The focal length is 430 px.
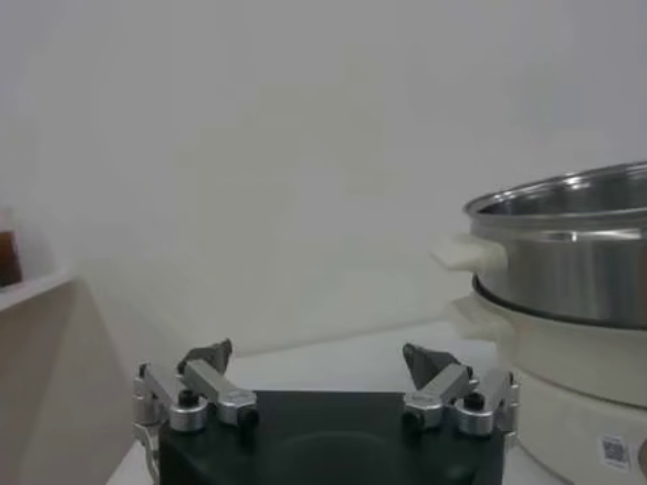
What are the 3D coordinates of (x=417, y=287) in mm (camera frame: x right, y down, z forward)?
(153, 75, 724)

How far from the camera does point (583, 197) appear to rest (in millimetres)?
499

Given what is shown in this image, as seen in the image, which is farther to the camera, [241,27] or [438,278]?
[438,278]

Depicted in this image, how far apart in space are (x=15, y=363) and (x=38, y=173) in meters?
0.354

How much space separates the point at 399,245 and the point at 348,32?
1.096 feet

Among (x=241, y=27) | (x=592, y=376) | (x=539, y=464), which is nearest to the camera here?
(x=592, y=376)

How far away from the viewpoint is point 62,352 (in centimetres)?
75.3

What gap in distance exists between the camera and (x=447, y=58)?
0.650 m

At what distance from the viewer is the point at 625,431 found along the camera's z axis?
0.294 m

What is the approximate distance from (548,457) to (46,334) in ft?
2.563

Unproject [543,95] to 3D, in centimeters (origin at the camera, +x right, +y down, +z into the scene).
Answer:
(32.7, -21.9, 65.9)

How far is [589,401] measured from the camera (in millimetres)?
310

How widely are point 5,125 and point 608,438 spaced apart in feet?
2.823

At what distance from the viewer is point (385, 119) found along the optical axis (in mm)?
668

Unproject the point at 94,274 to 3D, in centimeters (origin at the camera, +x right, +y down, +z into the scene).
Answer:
(-39.4, 5.5, 72.3)

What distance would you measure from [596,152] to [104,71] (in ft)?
2.506

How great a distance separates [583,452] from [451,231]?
1.375 ft

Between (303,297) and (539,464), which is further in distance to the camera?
(303,297)

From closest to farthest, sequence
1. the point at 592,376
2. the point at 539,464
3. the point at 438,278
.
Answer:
the point at 592,376
the point at 539,464
the point at 438,278

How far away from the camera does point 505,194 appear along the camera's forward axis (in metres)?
0.495

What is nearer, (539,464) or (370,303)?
(539,464)

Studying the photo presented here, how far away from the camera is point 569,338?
30.6cm

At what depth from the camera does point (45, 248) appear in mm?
712
